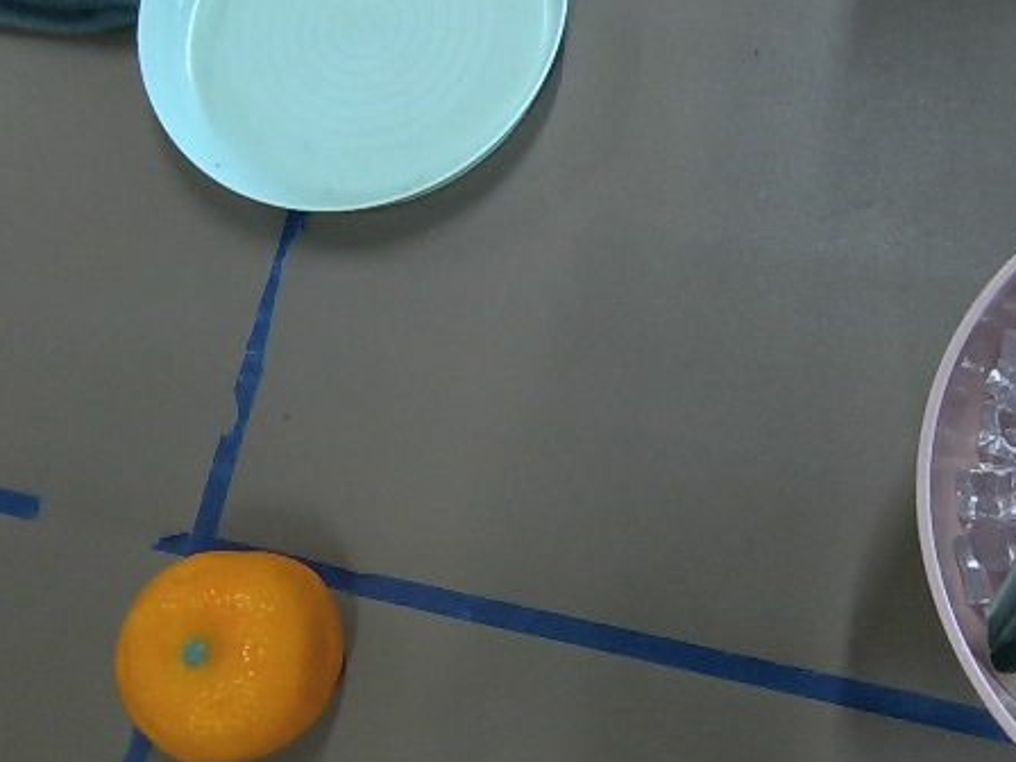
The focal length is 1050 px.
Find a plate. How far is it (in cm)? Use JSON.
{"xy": [354, 5], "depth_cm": 45.7}
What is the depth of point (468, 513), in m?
0.406
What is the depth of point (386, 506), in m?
0.410
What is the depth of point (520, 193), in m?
0.432
